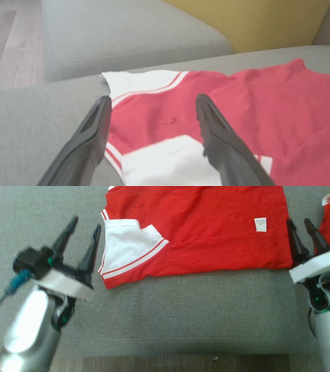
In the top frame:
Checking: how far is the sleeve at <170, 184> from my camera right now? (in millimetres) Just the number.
202
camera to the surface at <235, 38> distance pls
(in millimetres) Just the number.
747
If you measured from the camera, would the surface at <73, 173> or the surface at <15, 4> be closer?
surface at <73, 173>
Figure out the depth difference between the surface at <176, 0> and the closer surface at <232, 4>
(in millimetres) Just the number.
292
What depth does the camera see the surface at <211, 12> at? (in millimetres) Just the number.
822
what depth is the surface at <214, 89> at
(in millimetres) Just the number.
329
